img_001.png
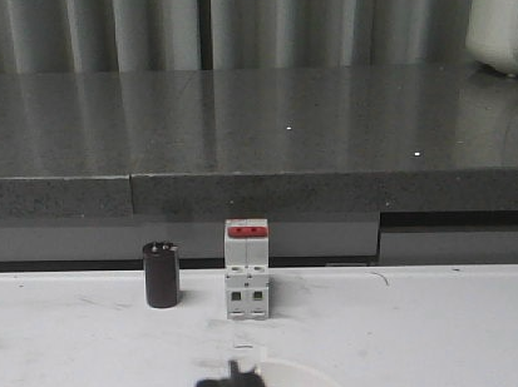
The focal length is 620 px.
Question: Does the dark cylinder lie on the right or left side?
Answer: left

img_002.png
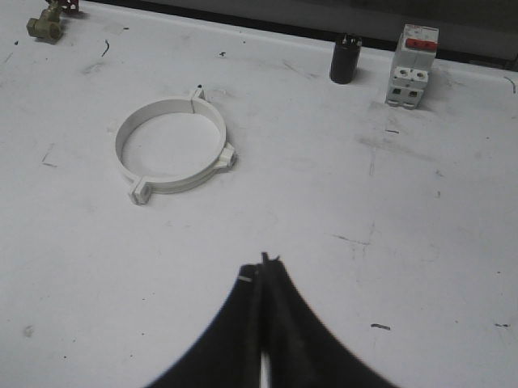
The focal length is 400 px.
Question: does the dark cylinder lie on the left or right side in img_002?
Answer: right

